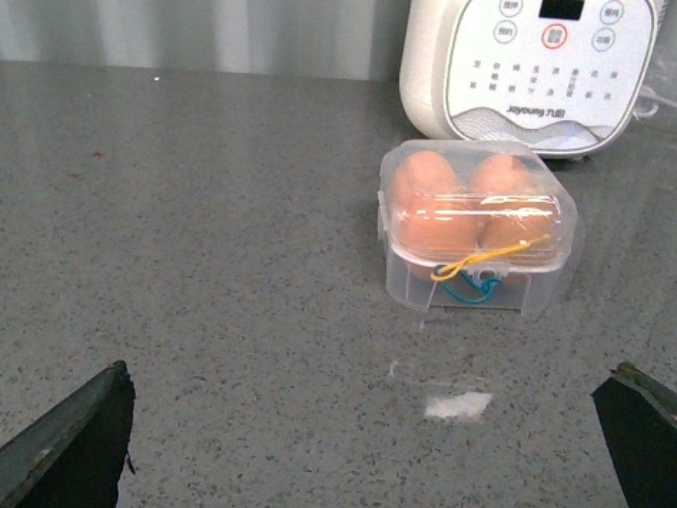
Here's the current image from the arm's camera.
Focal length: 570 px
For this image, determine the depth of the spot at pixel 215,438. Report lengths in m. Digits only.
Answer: 0.233
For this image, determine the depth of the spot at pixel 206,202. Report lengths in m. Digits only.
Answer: 0.416
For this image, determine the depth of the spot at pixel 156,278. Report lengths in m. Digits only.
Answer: 0.329
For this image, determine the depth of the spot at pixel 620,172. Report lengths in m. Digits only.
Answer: 0.525
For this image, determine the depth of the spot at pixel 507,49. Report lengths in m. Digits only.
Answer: 0.452
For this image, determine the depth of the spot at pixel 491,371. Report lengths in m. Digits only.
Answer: 0.283
